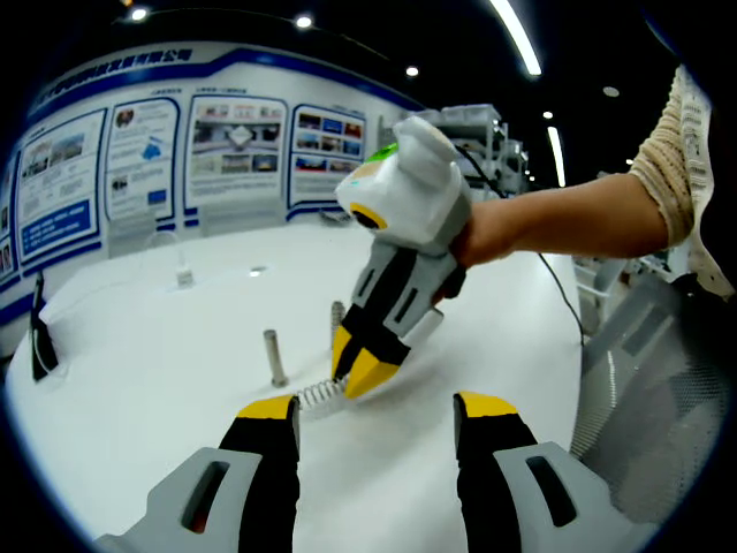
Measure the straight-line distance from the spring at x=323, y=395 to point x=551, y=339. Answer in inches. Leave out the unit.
13.0

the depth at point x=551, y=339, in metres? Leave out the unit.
0.291

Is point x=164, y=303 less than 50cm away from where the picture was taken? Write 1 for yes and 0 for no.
1

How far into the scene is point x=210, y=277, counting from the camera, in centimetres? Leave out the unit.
44.0

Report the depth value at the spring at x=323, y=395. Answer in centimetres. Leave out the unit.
18.8

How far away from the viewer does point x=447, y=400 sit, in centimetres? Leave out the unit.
19.9

